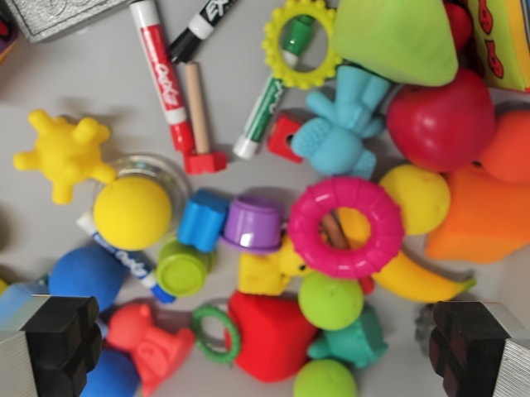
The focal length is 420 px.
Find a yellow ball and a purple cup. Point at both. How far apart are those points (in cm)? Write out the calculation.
Yellow ball: pixel (133, 206), depth ≈ 34.3 cm
Purple cup: pixel (252, 227), depth ≈ 35.7 cm
Difference across the image ≈ 9.8 cm
Depth difference = 35.7 − 34.3 = 1.4 cm
Straight-line distance = √(difference across the image² + depth difference²) = √(9.8² + 1.4²) = 9.9 cm
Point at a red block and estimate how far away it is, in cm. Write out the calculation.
Location: (277, 332)
Edges: (263, 381), (276, 298)
Apparent size = √((276 − 263)² + (381 − 298)²) = 84 px
Real size ≈ 8.2 cm
Distance from the camera = focal length × real size ÷ apparent size = 420 × 8.2 ÷ 84 = 41.0 cm
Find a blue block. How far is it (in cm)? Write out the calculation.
Location: (207, 208)
Edges: (194, 246), (212, 194)
Apparent size = √((212 − 194)² + (246 − 194)²) = 55 px
Real size ≈ 5.0 cm
Distance from the camera = focal length × real size ÷ apparent size = 420 × 5.0 ÷ 55 = 38.2 cm
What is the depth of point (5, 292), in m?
0.37
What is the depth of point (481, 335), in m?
0.09
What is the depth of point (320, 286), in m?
0.38
